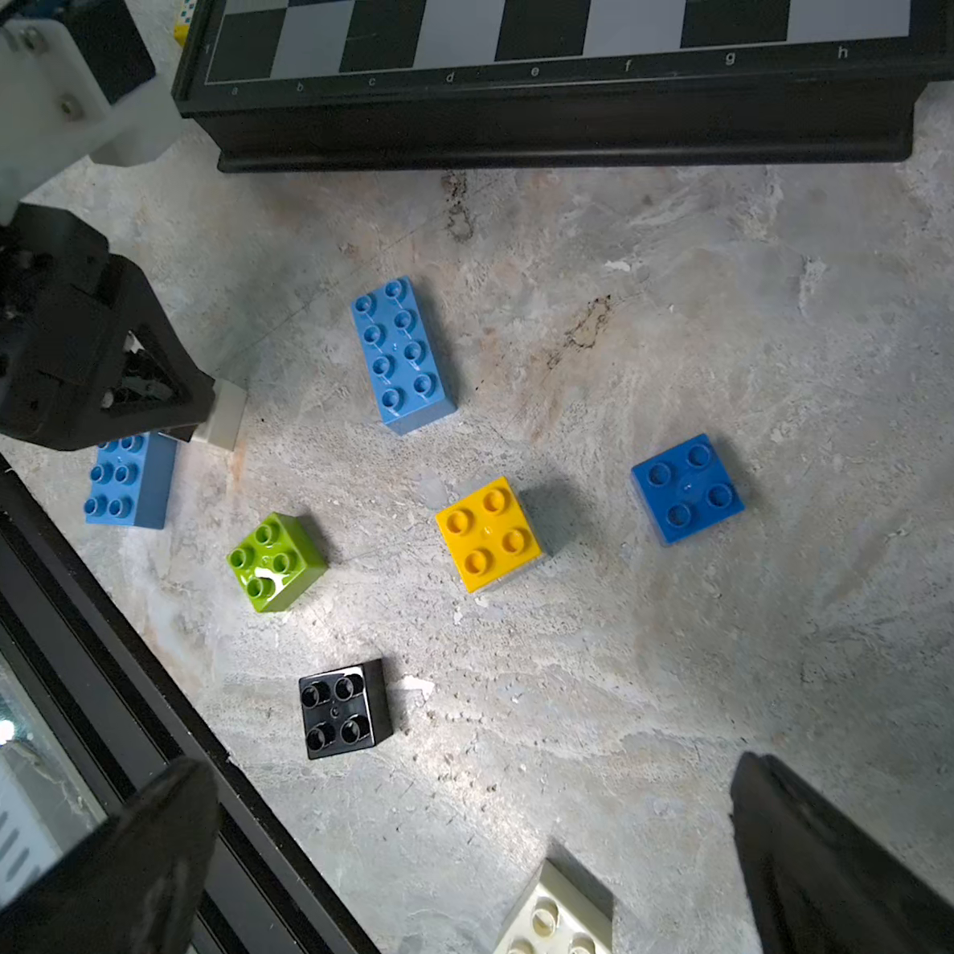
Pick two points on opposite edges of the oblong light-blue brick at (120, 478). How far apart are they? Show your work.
Physical size ≈ 4.0 cm
Opposite edges: (90, 473), (170, 487)
Apparent size = √((170 - 90)² + (487 - 473)²) = 81 px
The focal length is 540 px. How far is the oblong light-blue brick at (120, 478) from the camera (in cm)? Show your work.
Depth = focal length × physical size / apparent size = 540 × 4.0 / 81 = 26.7 cm
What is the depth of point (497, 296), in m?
0.257
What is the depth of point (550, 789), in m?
0.222
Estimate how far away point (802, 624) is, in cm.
20.9
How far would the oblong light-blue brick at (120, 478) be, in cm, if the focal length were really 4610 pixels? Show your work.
Depth = focal length × physical size / apparent size = 4610 × 4.0 / 81 = 227.7 cm
